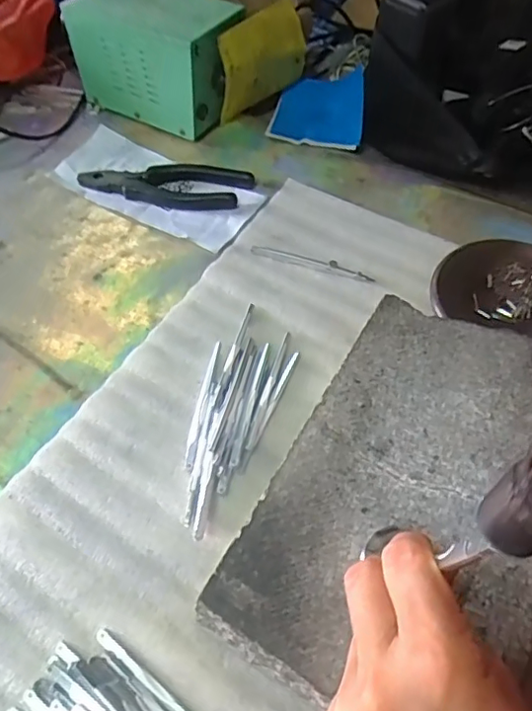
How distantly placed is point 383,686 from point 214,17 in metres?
0.55

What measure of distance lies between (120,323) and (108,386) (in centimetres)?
6.4

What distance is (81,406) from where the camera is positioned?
40.5cm

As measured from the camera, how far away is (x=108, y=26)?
0.54 meters

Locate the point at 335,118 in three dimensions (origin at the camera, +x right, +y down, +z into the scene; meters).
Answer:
(0.072, -0.246, 0.571)

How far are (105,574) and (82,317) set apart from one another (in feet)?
0.69

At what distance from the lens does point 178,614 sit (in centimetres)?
33.0

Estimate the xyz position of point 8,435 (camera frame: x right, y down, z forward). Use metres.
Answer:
(-0.185, 0.058, 0.400)

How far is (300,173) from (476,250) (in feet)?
0.59

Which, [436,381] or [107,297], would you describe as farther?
[107,297]

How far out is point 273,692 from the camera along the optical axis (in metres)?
0.31

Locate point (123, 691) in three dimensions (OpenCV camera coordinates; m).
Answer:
(-0.077, 0.182, 0.304)

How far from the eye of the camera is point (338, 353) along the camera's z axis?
42.3 centimetres

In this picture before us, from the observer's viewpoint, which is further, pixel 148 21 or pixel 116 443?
pixel 148 21

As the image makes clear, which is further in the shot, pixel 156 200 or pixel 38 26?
pixel 38 26

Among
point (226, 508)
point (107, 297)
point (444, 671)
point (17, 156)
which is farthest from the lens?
point (17, 156)

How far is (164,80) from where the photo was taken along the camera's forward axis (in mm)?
540

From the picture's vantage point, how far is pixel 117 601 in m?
0.33

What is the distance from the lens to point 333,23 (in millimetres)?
674

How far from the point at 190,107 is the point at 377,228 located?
0.23m

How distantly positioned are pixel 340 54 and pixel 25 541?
659 mm

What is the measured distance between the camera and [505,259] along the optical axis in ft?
1.48

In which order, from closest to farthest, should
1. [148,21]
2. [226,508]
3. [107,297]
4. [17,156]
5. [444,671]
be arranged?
[444,671] → [226,508] → [107,297] → [148,21] → [17,156]
